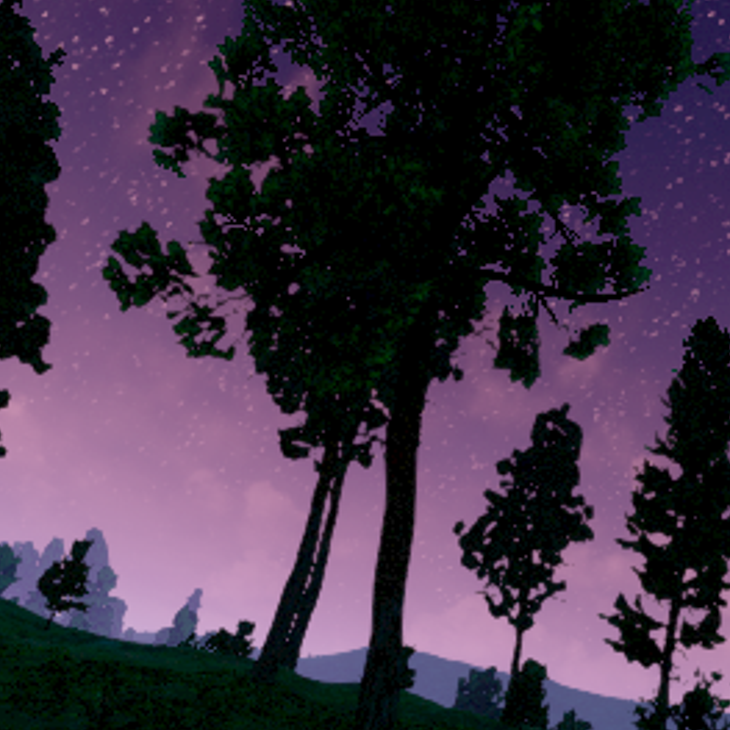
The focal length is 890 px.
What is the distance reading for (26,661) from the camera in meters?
33.8

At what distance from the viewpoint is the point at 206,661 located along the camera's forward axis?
41605 millimetres

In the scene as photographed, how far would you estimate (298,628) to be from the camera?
48401 mm

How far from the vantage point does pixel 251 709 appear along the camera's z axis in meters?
31.5

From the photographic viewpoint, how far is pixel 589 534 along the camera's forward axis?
190 feet

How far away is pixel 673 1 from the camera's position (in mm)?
15092

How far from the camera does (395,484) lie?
1286 cm

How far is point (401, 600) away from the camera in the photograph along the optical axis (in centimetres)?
1231

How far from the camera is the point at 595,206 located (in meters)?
16.3
